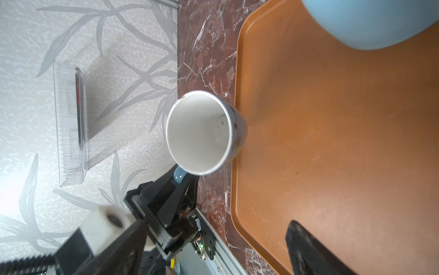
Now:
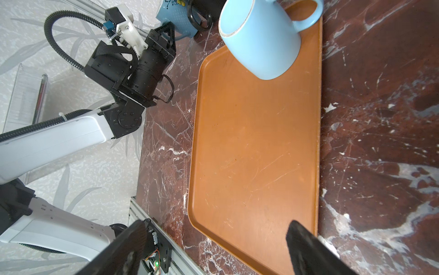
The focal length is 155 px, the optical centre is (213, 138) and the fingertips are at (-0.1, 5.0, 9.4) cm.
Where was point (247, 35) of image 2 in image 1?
out of view
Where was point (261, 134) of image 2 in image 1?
[347, 146]
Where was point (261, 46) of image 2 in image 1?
out of view
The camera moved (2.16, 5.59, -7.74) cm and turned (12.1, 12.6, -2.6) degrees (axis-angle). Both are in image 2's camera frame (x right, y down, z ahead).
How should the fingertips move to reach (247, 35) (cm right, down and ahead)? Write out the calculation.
Match in image 1: out of view, so can't triangulate
Depth by eye ≈ 18.4 cm
Right of the camera ≈ 4.1 cm
Down from the camera ≈ -11.5 cm
Offset = (right, down, depth) - fingertips = (4.1, -11.5, 18.4) - (-0.1, 5.0, 9.4) = (4.2, -16.5, 9.0) cm
Would the fingertips close on that exact spot? no
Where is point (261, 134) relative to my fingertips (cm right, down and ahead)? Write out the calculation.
Match in image 1: (347, 146)
Lens distortion: small
Without the rotation = (347, 146) rotated by (-12.1, -12.6, 2.6) degrees = (298, 181)
Parallax in y = 181 - 134 = 47 px
Pixels from centre = 181 - 138 = 43 px
Depth = (focal length × move down - pixels from centre × move ahead) / parallax = (155 × 5.59 - 43 × (-7.74)) / 47 = (866.45 - (-332.82)) / 47 = 1199.27 / 47 = 25.5 cm
Right of the camera = (x - centre x) × depth / focal length = (261 - 213) × 25.5 / 155 = 7.9 cm
Down from the camera = (y - centre y) × depth / focal length = (134 - 138) × 25.5 / 155 = -0.7 cm
Offset = (right, down, depth) - fingertips = (7.9, -0.7, 25.5) - (-0.1, 5.0, 9.4) = (8.0, -5.7, 16.1) cm
Would the fingertips close on that exact spot? no
